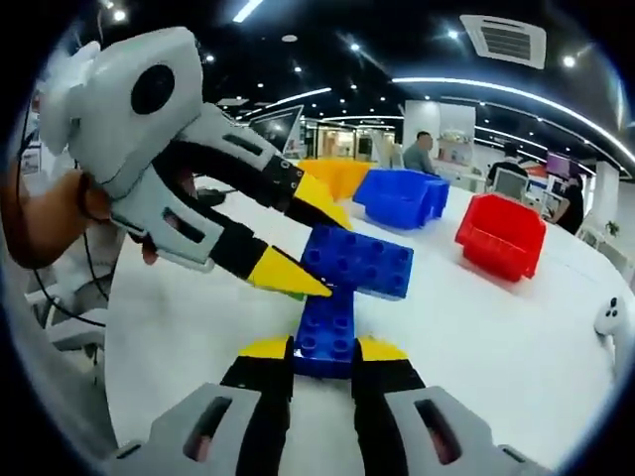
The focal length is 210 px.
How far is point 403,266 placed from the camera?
4.33 inches

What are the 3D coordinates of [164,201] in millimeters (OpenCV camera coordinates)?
(-77, -18, 80)

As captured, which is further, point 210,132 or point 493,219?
point 493,219

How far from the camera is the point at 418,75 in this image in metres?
2.708

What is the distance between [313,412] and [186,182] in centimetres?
15.5

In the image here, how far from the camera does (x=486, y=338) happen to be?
0.111 m

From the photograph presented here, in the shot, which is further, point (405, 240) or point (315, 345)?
point (405, 240)

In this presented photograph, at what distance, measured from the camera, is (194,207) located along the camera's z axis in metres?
0.089

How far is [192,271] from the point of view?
18.1 cm

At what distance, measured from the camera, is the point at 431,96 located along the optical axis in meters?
3.608

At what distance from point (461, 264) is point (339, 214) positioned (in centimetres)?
18.5

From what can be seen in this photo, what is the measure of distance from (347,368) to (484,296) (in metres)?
0.163

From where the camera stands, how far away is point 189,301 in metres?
0.142

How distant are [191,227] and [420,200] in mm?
274

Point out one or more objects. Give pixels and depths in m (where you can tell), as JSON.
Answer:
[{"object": "white table", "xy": [496, 327]}, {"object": "orange bin", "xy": [337, 175], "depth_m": 0.401}, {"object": "red bin", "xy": [501, 236]}, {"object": "blue bin", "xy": [405, 196]}]

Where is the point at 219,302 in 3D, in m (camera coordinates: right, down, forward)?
(-0.081, 0.050, 0.147)

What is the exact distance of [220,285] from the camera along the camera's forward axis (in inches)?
6.58

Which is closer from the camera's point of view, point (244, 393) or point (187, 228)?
point (244, 393)
